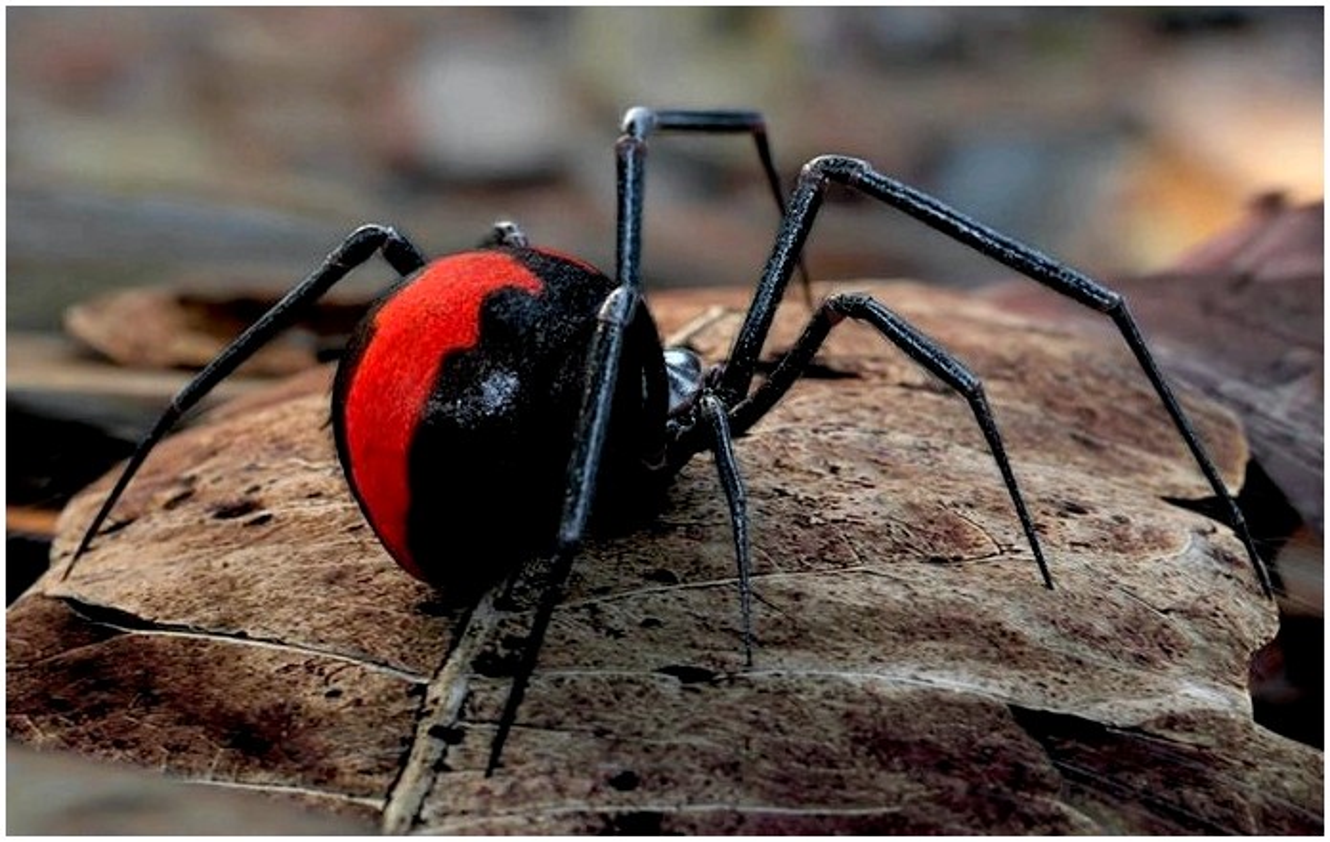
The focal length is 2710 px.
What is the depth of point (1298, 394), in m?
0.08
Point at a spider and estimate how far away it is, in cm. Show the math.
Pixel: (591, 384)
Opposite edges: (123, 470), (1126, 308)
Span in pixels = sqrt((1126 - 123)^2 + (470 - 308)^2) = 1016 px
True span: about 2.6 cm
Distance = focal length * true span / span in pixels = 2710 * 2.6 / 1016 = 6.9 cm
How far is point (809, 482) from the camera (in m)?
0.07
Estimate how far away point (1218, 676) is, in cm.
6.7
